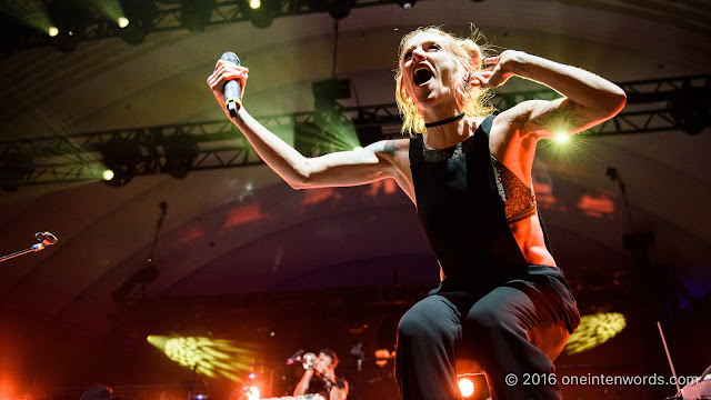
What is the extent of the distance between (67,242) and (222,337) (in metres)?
4.46

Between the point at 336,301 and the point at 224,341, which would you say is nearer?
the point at 336,301

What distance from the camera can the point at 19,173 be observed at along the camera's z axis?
9250mm

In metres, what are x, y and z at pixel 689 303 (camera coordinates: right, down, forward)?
(7.88, 2.45, 11.73)

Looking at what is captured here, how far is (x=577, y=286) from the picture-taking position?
10.4 m

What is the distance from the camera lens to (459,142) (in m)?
1.62

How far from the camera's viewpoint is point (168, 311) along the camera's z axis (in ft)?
39.7

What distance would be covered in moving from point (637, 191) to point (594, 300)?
8.44 feet

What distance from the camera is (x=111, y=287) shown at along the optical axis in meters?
12.8

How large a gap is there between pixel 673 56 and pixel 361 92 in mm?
5825

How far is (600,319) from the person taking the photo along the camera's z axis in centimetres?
1188

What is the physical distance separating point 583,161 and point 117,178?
9.56 meters

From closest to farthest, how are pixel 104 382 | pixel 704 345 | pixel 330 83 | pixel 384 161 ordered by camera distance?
pixel 384 161 < pixel 330 83 < pixel 704 345 < pixel 104 382

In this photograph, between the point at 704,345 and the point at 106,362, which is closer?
the point at 704,345

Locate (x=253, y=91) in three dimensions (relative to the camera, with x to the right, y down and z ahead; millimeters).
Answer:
(-2127, -2267, 10398)

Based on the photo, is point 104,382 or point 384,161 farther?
point 104,382

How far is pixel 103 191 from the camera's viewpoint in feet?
36.8

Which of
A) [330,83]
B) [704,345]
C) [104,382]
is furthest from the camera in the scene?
[104,382]

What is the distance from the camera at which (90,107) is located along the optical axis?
995cm

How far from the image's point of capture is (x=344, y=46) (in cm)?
967

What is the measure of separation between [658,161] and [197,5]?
9366 mm

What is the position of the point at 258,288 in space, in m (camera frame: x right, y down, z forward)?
(-2.73, 2.48, 13.95)

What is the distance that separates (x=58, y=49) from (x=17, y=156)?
264 centimetres
